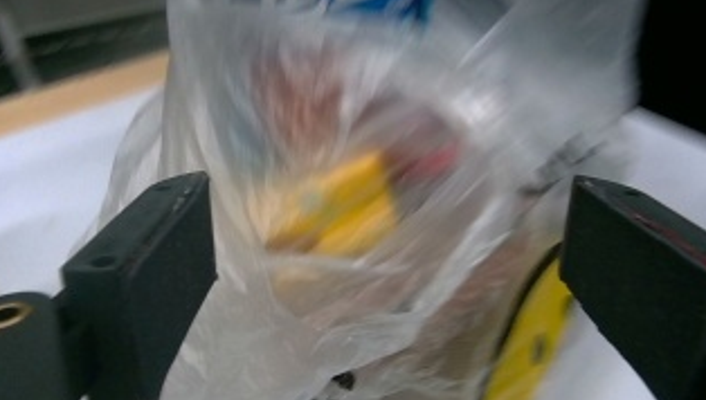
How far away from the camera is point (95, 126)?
383 millimetres

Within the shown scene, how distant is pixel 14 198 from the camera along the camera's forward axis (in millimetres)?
319

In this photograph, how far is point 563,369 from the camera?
242 mm

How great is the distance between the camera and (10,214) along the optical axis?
1.006 feet

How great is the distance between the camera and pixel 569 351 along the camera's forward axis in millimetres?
249

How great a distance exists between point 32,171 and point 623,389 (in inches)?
15.24

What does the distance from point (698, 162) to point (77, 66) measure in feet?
6.313

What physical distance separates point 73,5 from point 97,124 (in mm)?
1330

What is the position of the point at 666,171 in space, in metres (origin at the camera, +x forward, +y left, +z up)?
(0.353, -0.224, 0.021)

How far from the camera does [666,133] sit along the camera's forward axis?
38.7cm

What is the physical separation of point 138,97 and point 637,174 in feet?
1.328

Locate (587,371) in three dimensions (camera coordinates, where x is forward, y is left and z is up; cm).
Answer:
(24.2, -11.3, -8.3)

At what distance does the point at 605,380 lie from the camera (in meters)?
0.240

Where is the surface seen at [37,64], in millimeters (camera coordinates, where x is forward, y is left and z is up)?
(1440, 973, 419)

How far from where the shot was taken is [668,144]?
37.5 cm

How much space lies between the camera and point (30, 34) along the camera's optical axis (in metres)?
1.397
